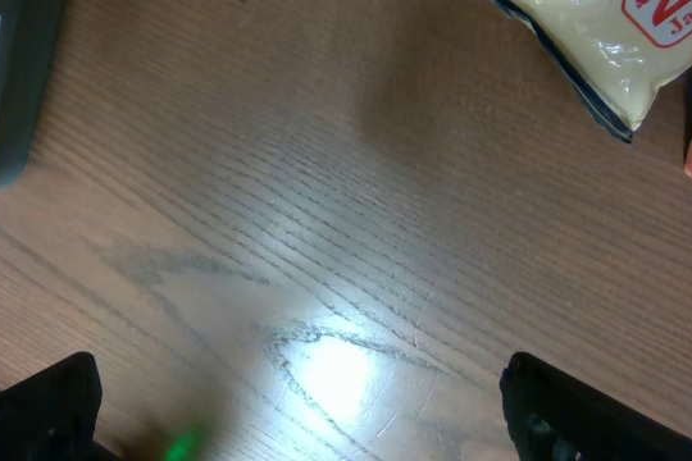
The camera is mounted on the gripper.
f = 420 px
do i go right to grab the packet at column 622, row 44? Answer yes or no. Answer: yes
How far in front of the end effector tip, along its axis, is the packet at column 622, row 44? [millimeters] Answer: 74
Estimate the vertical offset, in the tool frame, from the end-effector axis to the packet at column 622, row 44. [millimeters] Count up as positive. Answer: 68
